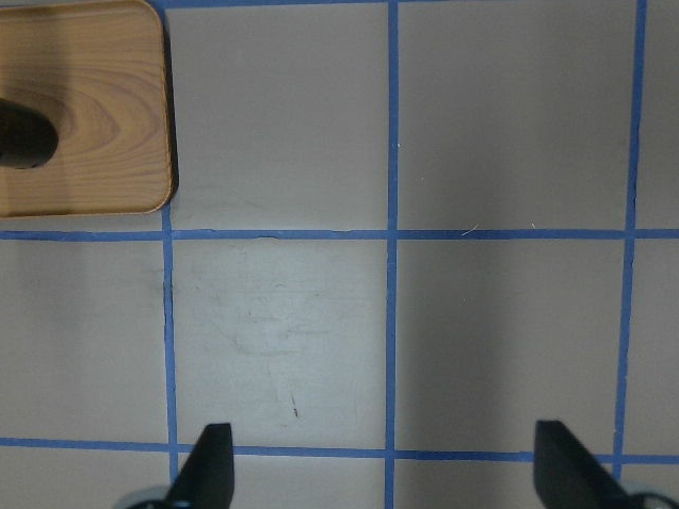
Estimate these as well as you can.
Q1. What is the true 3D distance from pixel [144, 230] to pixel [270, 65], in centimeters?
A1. That's roughly 22.1cm.

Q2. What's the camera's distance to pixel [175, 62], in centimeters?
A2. It's roughly 51.7cm from the lens.

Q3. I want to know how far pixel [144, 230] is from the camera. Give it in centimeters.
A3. Somewhere near 53.4cm.

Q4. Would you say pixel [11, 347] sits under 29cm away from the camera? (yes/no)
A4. No.

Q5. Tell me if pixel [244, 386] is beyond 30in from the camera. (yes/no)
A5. No.

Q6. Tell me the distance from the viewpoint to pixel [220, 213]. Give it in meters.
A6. Looks like 0.527m.

